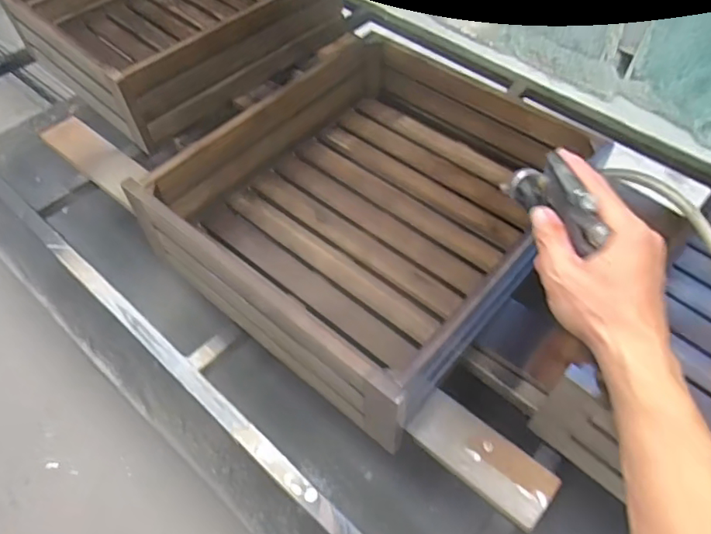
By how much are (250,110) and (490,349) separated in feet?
1.812

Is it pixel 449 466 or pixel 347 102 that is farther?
pixel 347 102

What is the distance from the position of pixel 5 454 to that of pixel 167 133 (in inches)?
37.32

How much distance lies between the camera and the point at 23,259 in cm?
130.5

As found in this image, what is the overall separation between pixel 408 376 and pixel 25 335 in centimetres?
139.9

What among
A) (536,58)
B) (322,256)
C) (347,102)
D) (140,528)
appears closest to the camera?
(322,256)

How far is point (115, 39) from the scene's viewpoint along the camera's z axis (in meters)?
1.347

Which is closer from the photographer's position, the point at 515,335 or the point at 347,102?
the point at 515,335

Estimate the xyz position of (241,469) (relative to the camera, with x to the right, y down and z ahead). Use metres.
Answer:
(-0.199, 0.353, 0.975)

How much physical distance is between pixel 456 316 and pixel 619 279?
34.2 centimetres

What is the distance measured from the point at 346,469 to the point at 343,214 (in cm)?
44.9

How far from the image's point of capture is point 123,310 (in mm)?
918

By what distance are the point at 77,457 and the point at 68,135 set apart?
31.62 inches

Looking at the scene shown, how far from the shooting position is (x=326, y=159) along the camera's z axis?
1061 mm

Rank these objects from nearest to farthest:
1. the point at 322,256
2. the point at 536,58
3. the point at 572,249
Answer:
1. the point at 572,249
2. the point at 322,256
3. the point at 536,58

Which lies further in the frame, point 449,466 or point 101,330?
point 101,330

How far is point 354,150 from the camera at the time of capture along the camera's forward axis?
1.075 meters

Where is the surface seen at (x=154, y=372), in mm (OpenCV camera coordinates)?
(-385, 202, 1076)

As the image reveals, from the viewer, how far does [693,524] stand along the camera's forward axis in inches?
12.07

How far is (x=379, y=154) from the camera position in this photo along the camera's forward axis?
1.069 m

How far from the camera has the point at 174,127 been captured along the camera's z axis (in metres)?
1.137

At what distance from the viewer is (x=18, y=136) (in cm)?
151.8

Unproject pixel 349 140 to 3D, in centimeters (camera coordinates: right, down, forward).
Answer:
(-1.2, -24.6, 108.7)
